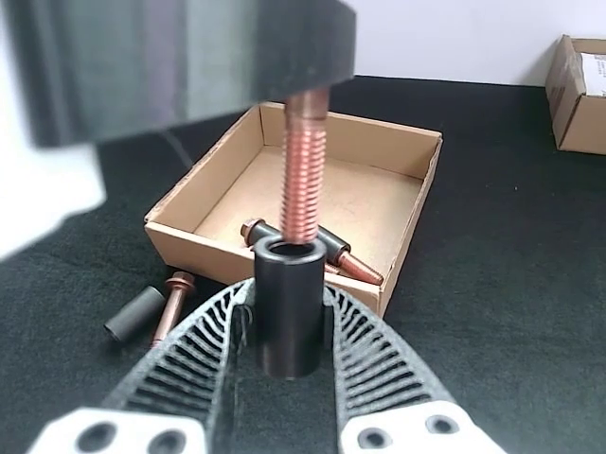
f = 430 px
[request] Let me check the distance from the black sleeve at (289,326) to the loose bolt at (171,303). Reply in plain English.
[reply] My estimate is 17.9 centimeters.
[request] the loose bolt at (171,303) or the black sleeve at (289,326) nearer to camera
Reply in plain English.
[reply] Closer: the black sleeve
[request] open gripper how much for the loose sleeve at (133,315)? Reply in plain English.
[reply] Roughly 1.7 centimeters.
